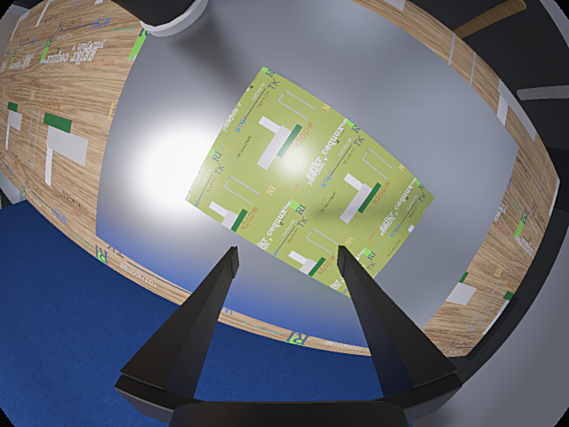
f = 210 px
(1) So how far away from us is the point at (131, 325) in this picture, in centimeters? Leave out the unit.
Solution: 42.4
(2) How far is the book located at (307, 183) from me, looking through this camera, in centimeters? Leave out the unit.
Solution: 21.0
(3) Does the point at (293, 3) appear closer to the camera than the point at (337, 389) in this picture? Return a boolean.
Solution: true
(4) distance from the book located at (307, 183) to the point at (180, 98), in centimeters? Leave out the unit.
Solution: 17.0
(5) In terms of distance to the camera, which is greater: the point at (314, 363) or the point at (180, 98)?
Solution: point at (314, 363)
(6) Of the point at (227, 84) and the point at (100, 366), which has the smaller depth?
Solution: point at (227, 84)
